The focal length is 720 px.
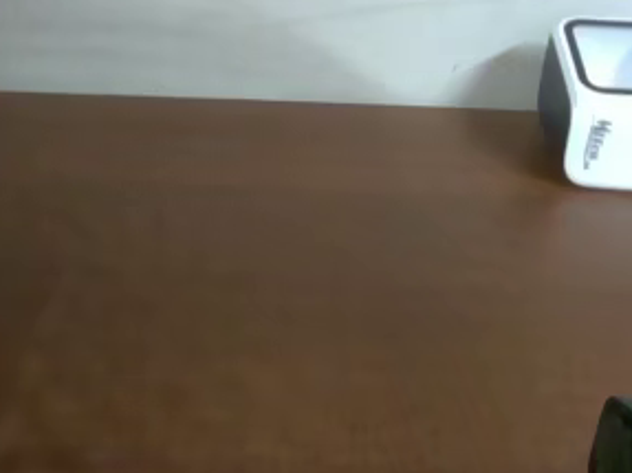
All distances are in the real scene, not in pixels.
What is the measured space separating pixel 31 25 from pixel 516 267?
43.6 cm

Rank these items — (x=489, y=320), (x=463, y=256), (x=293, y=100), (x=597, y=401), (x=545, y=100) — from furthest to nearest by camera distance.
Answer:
(x=293, y=100), (x=545, y=100), (x=463, y=256), (x=489, y=320), (x=597, y=401)

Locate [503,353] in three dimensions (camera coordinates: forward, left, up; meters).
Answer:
(0.373, -0.092, -0.058)

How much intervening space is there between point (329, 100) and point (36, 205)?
0.28 metres

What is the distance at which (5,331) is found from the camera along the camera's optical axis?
0.36 m

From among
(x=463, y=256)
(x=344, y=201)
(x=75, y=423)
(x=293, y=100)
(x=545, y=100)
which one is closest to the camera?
(x=75, y=423)

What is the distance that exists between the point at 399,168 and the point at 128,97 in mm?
249

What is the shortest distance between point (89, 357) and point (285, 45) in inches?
13.65

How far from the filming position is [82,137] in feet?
1.79

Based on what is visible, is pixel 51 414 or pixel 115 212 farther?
pixel 115 212

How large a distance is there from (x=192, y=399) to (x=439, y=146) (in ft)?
1.02

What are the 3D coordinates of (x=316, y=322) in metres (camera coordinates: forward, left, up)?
(0.382, 0.001, -0.045)

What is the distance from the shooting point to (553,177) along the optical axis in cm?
53.1

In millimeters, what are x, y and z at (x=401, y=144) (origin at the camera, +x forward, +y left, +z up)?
(562, -65, 73)

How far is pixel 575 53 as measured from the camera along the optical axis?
0.53 m

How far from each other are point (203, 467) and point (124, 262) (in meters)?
0.15

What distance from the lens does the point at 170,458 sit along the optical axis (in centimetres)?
30.5

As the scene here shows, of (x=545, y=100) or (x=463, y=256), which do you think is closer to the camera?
(x=463, y=256)

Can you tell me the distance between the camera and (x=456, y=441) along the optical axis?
32.4cm

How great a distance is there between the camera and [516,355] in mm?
372

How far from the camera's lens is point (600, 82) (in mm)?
510

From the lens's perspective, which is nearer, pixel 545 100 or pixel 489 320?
pixel 489 320

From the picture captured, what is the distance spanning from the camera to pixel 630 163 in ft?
1.68
